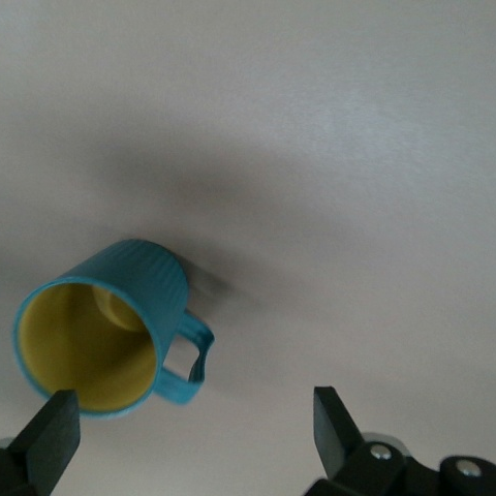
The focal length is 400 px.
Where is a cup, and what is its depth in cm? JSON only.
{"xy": [94, 331], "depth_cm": 28.7}
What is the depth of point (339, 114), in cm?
25.2
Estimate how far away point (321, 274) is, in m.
0.28
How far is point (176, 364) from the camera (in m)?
0.31
